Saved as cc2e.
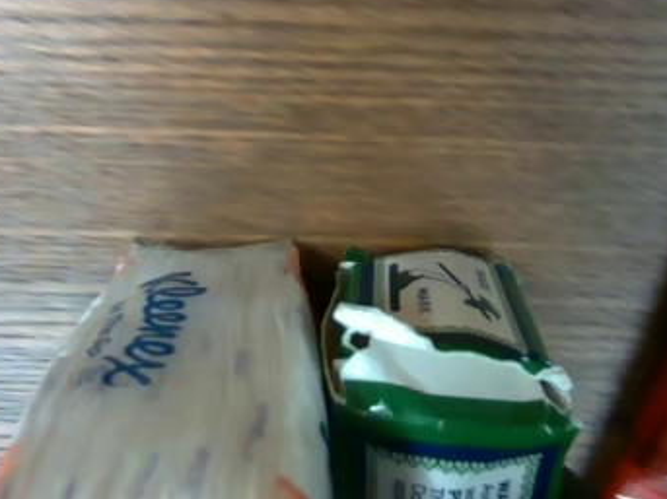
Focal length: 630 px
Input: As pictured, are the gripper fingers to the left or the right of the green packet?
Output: left
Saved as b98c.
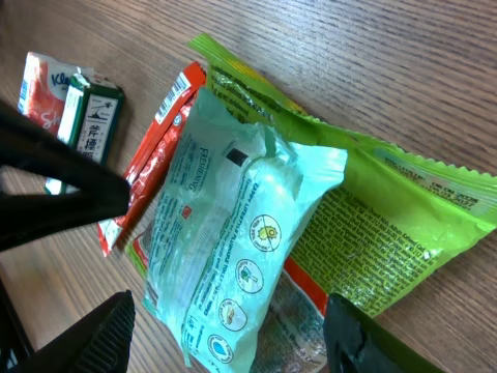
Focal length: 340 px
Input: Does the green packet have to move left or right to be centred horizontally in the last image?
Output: left
